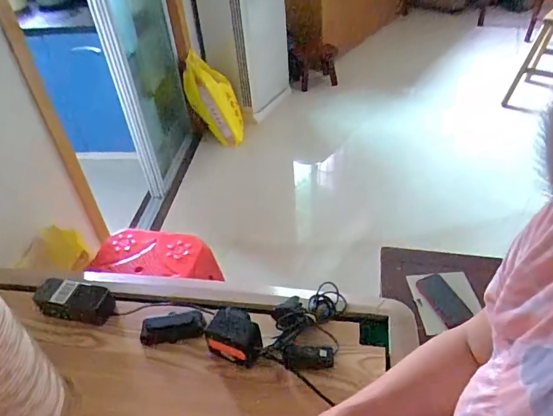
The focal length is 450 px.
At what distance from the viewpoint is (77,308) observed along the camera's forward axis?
807mm

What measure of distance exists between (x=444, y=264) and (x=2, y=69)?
4.358 ft

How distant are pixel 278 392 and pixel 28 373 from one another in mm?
348

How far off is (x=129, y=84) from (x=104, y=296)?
1736 millimetres

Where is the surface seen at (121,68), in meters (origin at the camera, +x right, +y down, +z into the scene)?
(-0.742, -0.671, 2.175)

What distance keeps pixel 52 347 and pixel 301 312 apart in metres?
0.42

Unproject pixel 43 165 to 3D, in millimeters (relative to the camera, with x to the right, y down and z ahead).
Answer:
(-711, -131, 1386)

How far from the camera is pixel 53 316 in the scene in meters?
0.80

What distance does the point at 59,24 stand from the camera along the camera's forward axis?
2.11 meters

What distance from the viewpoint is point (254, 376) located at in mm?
699

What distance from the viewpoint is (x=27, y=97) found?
1.23m

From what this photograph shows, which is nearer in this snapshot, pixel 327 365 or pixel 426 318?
pixel 327 365

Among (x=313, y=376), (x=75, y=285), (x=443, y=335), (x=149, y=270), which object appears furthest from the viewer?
(x=149, y=270)

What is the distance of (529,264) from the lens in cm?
32.7

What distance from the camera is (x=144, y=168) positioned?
2.39 metres

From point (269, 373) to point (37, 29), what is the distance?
2.13m

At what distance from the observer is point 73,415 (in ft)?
2.23

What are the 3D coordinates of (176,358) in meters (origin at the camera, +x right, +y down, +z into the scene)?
(-0.163, 0.246, 0.741)

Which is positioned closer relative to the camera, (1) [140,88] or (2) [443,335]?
(2) [443,335]

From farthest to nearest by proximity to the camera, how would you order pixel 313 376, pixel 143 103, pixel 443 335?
pixel 143 103 > pixel 313 376 > pixel 443 335

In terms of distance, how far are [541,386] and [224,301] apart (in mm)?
598

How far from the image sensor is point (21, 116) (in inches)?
49.89

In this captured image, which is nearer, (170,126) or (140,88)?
(140,88)
